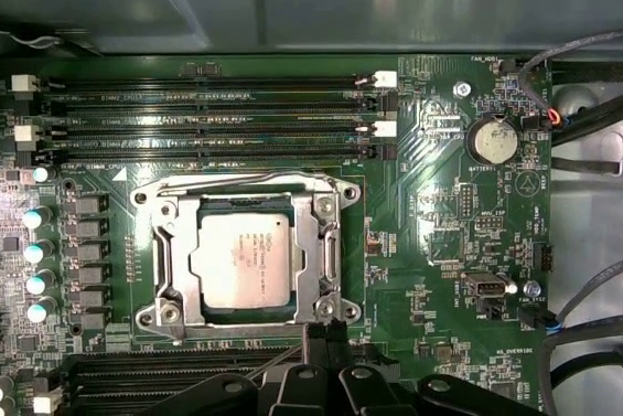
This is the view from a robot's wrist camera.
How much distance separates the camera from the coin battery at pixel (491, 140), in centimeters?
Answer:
19.6
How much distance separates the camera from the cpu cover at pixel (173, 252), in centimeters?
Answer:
19.2
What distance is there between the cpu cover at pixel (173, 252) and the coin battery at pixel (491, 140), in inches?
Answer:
5.9
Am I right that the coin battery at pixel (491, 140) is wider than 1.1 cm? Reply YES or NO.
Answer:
YES.
